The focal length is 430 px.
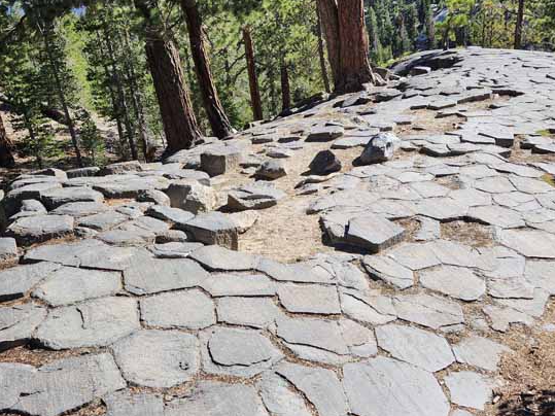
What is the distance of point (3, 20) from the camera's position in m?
6.97

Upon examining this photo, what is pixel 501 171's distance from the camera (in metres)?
4.76

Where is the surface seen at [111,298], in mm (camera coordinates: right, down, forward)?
(-996, 542, 2797)

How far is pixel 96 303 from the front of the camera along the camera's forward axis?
2750mm

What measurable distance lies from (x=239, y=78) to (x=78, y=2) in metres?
24.2

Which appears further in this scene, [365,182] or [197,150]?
[197,150]

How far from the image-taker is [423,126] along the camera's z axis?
665 cm

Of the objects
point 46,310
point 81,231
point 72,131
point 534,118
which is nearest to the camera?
point 46,310

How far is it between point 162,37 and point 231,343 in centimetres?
649

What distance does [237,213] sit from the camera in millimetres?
4354

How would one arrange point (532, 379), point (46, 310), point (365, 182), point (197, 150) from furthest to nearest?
point (197, 150)
point (365, 182)
point (46, 310)
point (532, 379)

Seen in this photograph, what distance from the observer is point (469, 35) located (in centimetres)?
4609

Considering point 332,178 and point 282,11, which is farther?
point 282,11

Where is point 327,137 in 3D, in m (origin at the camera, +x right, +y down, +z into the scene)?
(0.83, -1.15, 6.89)

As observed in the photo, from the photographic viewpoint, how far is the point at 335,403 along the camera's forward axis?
209 centimetres

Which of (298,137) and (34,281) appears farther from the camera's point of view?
(298,137)

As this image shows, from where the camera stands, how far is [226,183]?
5.59 metres

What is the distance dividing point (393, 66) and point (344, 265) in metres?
12.3

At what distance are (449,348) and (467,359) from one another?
12 centimetres

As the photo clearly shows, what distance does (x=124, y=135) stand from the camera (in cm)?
2793

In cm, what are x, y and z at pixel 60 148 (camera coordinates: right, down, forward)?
(-1123, -316, 2386)

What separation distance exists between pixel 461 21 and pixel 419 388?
2515 cm

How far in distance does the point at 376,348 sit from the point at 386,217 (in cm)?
169
